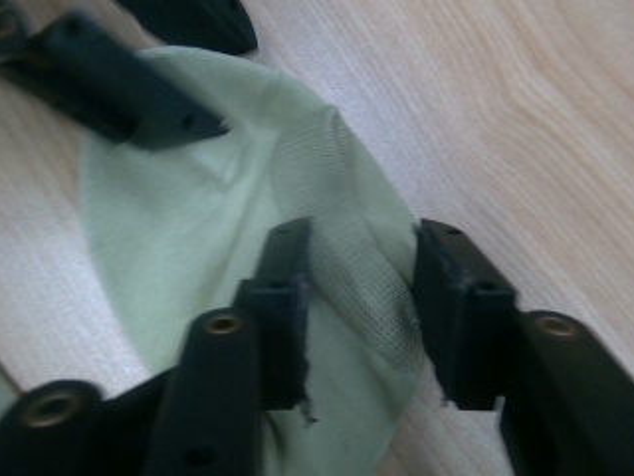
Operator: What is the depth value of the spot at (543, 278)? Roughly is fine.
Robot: 12 centimeters.
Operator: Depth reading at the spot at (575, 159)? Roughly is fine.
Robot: 13 centimeters.
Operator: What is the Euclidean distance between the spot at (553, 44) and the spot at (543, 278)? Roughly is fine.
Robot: 8 centimeters.
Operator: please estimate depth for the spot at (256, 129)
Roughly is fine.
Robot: 10 centimeters.
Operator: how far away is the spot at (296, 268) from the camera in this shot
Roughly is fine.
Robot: 8 centimeters.
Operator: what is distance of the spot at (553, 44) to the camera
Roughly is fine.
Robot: 14 centimeters.
